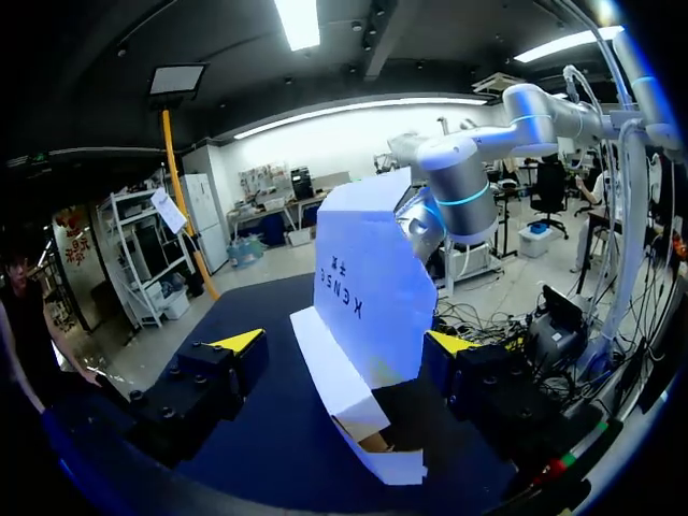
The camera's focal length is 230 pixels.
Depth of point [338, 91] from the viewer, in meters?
about 3.77 meters
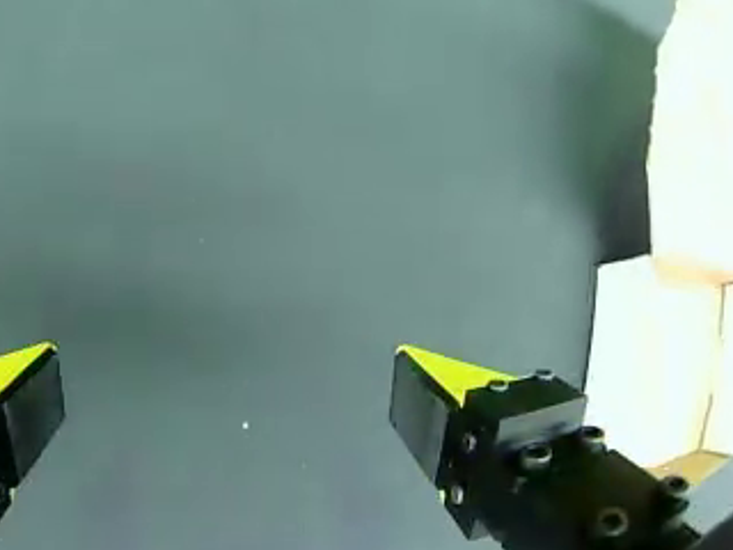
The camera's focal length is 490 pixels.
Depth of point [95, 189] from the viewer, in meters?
about 0.17 meters
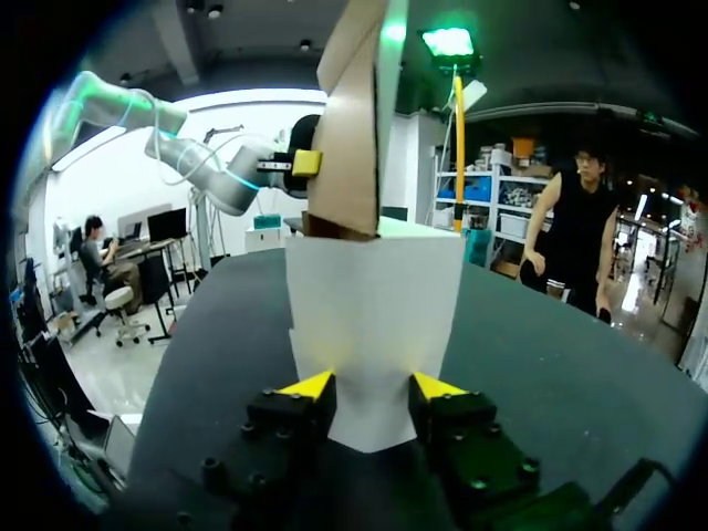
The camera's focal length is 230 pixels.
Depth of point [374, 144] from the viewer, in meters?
about 0.07 meters
